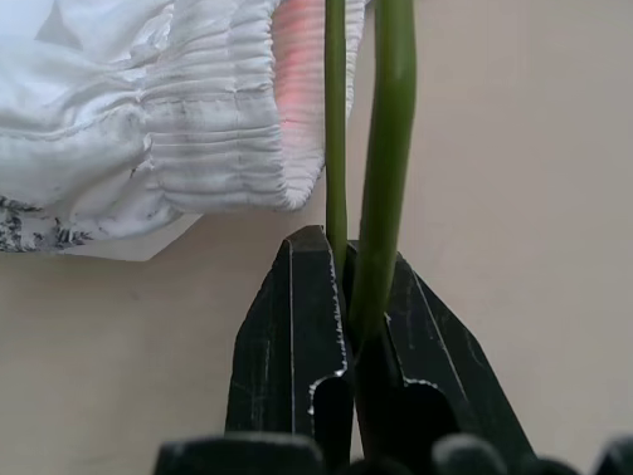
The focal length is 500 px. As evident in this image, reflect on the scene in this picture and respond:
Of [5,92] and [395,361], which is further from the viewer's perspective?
[5,92]

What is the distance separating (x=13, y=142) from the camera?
106 mm

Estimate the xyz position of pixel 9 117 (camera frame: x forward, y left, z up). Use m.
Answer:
(0.106, 0.068, 0.027)

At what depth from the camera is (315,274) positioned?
73mm

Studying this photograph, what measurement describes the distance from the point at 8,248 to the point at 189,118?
65mm

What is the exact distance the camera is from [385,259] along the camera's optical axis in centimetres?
6.2

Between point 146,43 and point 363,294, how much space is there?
0.083 metres

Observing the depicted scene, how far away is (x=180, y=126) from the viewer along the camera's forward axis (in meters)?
0.102

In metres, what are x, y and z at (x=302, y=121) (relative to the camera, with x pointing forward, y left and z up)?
(0.106, 0.003, 0.025)

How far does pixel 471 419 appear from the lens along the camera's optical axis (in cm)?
5.8

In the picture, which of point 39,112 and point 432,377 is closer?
point 432,377

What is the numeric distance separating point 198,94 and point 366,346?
0.206 feet

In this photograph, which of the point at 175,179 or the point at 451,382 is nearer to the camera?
the point at 451,382

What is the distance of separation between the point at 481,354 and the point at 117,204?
90mm

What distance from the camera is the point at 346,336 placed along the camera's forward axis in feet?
0.219

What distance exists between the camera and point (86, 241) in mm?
127

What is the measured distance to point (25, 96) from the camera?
10.7 cm
